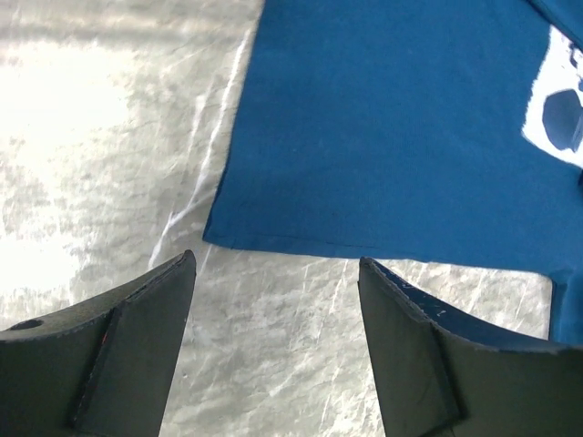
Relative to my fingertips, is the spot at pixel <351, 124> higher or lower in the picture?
higher
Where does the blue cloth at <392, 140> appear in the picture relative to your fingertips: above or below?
above
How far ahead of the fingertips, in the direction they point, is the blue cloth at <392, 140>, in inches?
around 5.4 in
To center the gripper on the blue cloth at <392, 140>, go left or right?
right
